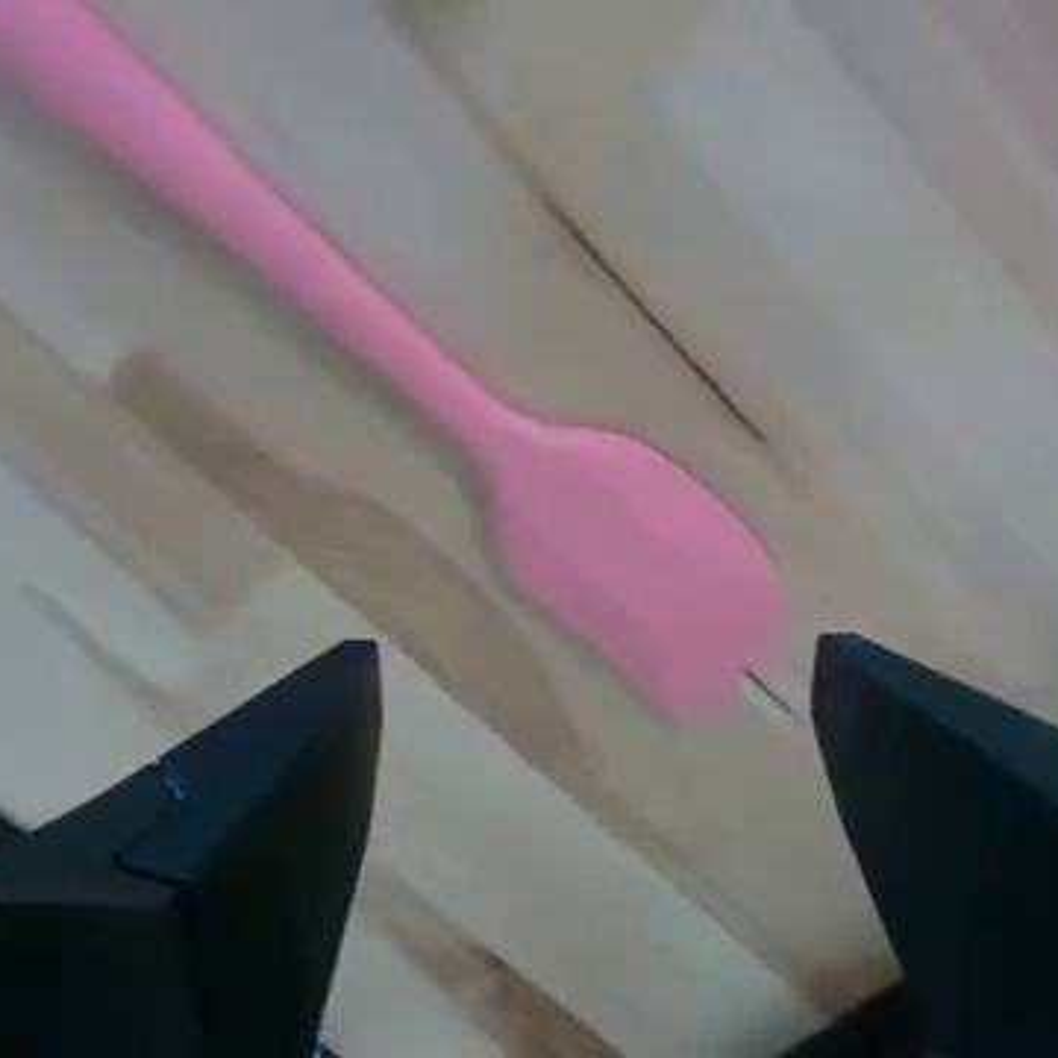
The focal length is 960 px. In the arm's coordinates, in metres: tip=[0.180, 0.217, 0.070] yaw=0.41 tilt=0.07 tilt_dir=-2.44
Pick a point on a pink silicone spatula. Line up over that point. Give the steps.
Pink silicone spatula: at (603, 553)
Going straight down, the gripper lands at: (610, 459)
Gap right in the image: about -0.001 m
Gap up in the image: about -0.019 m
Image right, in the arm's axes = (cos(yaw), sin(yaw)) = (cos(0.41), sin(0.41)) = (0.917, 0.399)
Image up, in the arm's axes = (-sin(yaw), cos(yaw)) = (-0.399, 0.917)
Move = gap right * image right + gap up * image up = -0.001 * (0.917, 0.399) + (-0.019) * (-0.399, 0.917) = (0.007, -0.018) m
New position = tip + move = (0.180, 0.217) + (0.007, -0.018) = (0.187, 0.199) m
Distance to move = sqrt(0.007^2 + (-0.018)^2) = 0.019 m
Lined up to begin with (within 0.02 m)? 0.019 < 0.02, so yes
